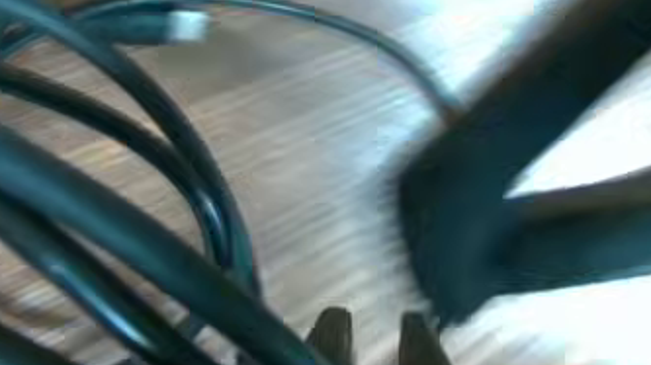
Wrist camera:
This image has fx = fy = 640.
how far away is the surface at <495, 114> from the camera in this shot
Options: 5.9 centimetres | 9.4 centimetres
5.9 centimetres
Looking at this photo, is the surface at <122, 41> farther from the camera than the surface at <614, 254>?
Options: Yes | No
Yes
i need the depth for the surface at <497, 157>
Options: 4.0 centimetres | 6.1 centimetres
6.1 centimetres
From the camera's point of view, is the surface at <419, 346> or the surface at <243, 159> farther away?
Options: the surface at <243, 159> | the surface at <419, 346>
the surface at <243, 159>
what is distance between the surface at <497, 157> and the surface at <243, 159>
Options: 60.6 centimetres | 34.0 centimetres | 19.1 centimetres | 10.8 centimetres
10.8 centimetres
